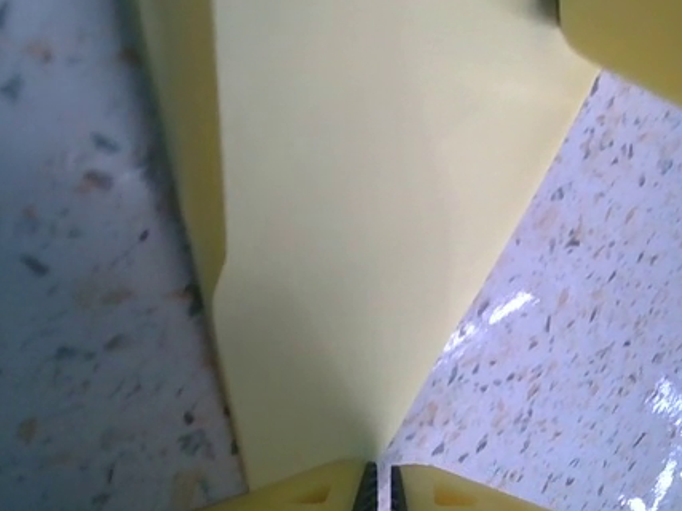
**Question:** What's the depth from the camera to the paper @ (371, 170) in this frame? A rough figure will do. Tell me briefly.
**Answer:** That's 0.07 m.

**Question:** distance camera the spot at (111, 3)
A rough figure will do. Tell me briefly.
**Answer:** 0.05 m.

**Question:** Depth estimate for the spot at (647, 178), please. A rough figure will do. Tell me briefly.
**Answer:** Somewhere near 0.11 m.

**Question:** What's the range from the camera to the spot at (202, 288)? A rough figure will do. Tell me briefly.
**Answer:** Around 0.06 m.

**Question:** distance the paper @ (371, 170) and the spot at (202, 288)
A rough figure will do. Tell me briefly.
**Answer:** They're about 0.02 m apart.

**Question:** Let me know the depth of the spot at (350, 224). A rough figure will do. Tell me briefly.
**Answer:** Approximately 0.07 m.

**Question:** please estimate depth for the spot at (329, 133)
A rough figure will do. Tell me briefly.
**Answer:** It's roughly 0.06 m from the lens.

